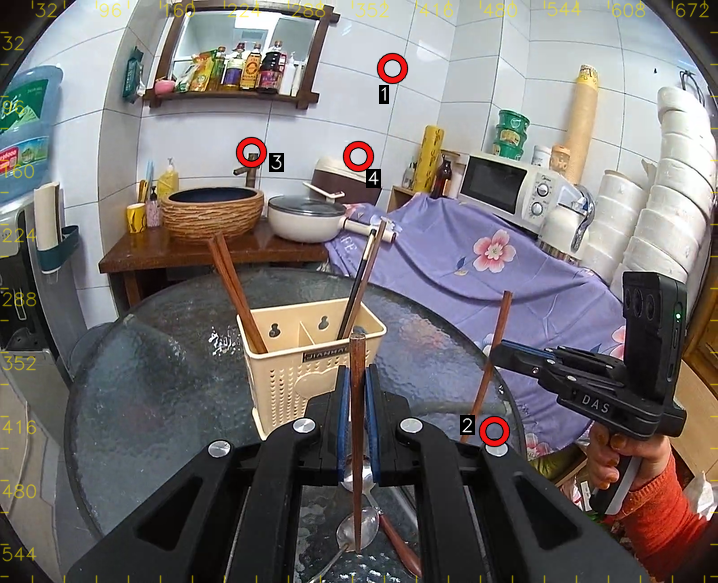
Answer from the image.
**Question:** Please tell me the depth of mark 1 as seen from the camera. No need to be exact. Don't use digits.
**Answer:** one hundred one centimetres

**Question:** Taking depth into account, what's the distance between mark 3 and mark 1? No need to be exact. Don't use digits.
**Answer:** eighty-three centimetres

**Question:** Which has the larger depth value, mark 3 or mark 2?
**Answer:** mark 3

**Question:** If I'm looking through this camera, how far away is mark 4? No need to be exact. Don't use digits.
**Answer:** one hundred twenty-three centimetres

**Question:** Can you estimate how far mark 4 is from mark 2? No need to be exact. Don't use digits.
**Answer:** one hundred twenty-eight centimetres

